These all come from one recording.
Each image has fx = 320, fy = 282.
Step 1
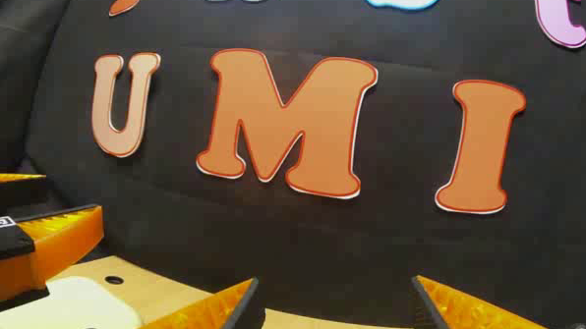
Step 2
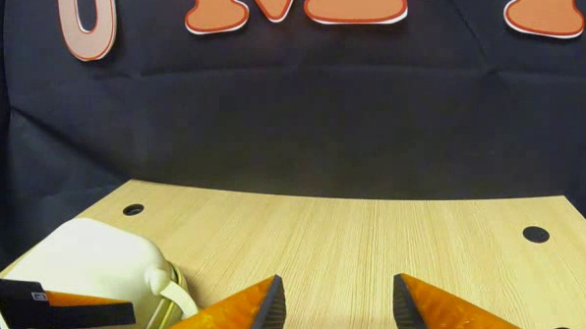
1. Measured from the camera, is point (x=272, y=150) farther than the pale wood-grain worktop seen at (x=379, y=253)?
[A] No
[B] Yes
[B]
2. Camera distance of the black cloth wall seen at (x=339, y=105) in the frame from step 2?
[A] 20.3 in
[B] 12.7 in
[A]
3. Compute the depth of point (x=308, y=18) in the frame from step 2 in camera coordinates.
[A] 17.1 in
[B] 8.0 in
[A]
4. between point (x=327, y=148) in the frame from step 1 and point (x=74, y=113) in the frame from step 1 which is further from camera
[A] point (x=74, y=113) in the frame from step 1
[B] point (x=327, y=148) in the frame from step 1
[A]
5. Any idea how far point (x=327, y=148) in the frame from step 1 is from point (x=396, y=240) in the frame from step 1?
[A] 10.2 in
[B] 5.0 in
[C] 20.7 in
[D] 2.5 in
[A]
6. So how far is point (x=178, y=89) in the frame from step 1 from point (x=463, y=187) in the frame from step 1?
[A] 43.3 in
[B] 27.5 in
[B]
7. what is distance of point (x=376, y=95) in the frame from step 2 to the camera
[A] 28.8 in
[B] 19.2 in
[B]
